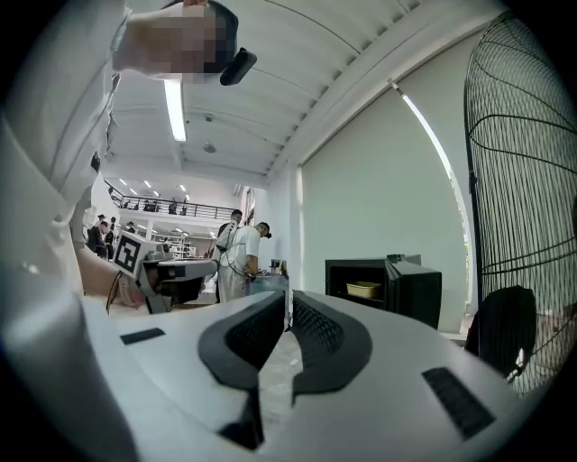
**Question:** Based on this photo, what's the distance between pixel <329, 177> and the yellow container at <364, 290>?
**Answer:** Measured in 3D, the distance from pixel <329, 177> to the yellow container at <364, 290> is 1.37m.

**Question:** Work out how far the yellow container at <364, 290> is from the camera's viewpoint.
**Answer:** Looking through the camera, the yellow container at <364, 290> is about 0.53m away.

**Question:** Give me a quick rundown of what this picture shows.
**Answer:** A fisheye view from a gripper with black-padded jaws in a large white indoor workspace, with a black box-shaped appliance holding a small container, a wire cage-like structure on the right, and people standing in the background.

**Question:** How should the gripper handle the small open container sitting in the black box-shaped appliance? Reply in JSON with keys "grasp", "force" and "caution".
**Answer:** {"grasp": "pinch the rim or opposite sides", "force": "light to moderate", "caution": "keep it level and clear the opening's edges when pulling it out"}

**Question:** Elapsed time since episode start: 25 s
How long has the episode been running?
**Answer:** 25 s

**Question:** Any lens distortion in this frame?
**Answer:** Yes, strong fisheye with dark corners

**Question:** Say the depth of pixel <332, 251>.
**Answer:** Judging by eye, pixel <332, 251> is 1.46m from the camera.

